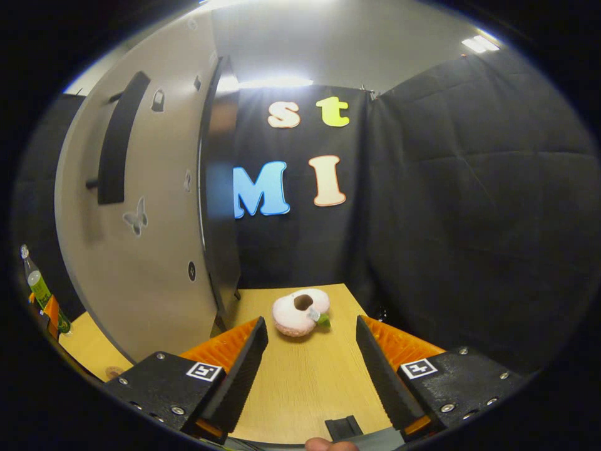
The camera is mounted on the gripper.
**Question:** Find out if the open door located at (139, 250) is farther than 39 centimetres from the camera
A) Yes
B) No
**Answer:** B

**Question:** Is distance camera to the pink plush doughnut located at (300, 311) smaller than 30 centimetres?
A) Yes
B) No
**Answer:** B

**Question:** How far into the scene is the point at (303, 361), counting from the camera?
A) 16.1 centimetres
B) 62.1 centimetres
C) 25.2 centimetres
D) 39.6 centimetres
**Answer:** D

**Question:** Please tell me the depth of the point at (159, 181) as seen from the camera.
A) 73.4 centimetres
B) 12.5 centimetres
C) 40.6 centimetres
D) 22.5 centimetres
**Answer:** D

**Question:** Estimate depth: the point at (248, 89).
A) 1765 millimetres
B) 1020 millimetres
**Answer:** B

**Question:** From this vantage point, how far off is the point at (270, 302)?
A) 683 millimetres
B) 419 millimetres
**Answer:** A

